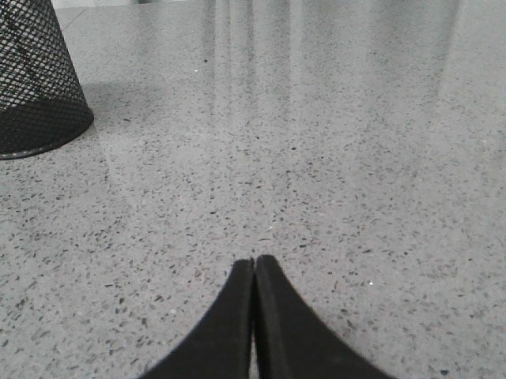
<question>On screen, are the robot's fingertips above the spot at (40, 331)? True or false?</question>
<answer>true</answer>
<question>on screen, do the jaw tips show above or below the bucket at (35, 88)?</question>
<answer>below</answer>
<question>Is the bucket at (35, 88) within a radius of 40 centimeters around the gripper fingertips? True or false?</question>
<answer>true</answer>
